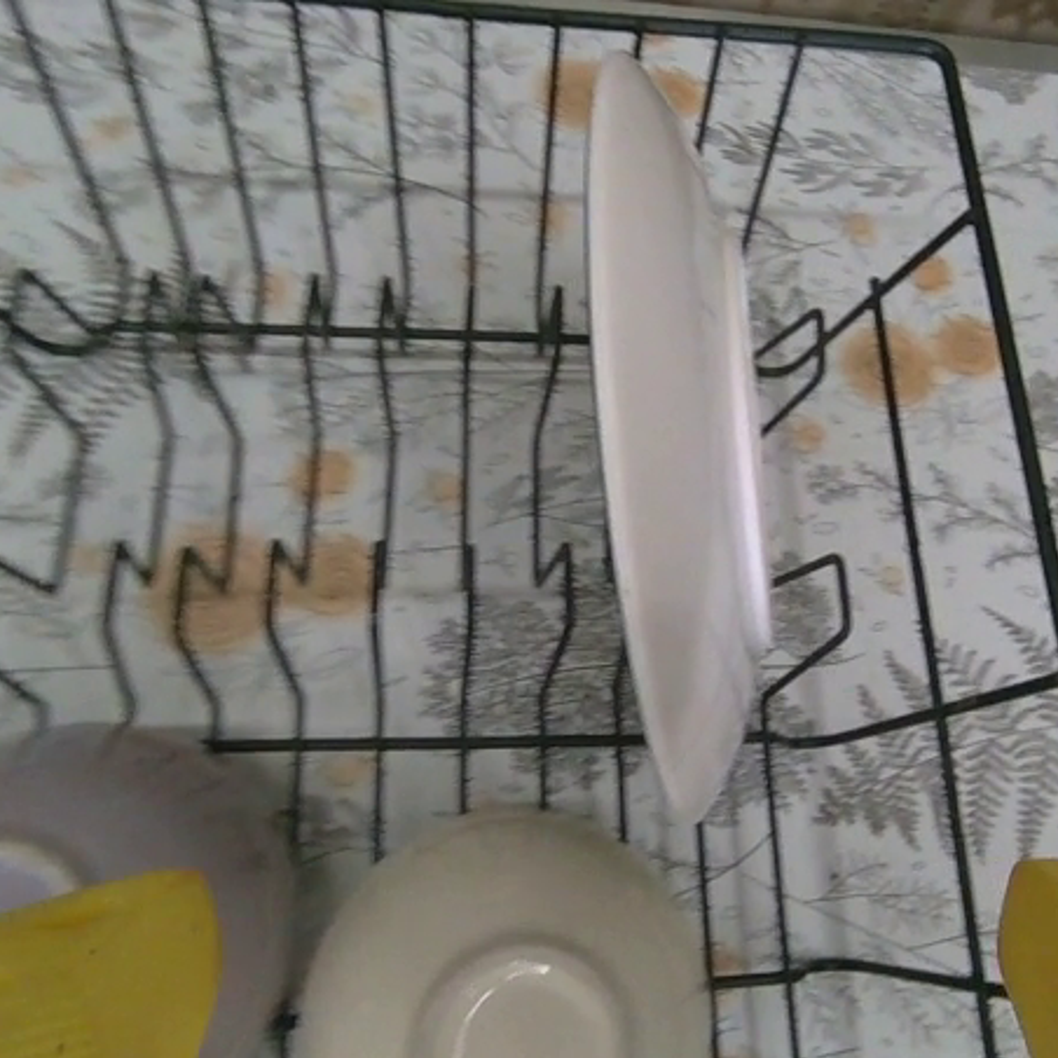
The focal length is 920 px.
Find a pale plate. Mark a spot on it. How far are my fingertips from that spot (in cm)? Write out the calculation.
Where the fingertips would meet: at (610, 909), depth ≈ 9.3 cm
Pale plate: at (675, 469), depth ≈ 17.8 cm
Forward = object depth − fingertip depth = 17.8 − 9.3 = 8.5 cm
Right of the fingertips ≈ 1.4 cm
Down from the fingertips ≈ -5.3 cm
Straight-line distance = √(forward² + right² + down²) = √(8.5² + 1.4² + (-5.3)²) = 10.1 cm
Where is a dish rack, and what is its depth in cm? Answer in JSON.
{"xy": [1021, 434], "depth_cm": 24.9}
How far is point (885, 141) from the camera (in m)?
0.425
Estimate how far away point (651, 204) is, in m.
0.183
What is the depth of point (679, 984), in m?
0.232
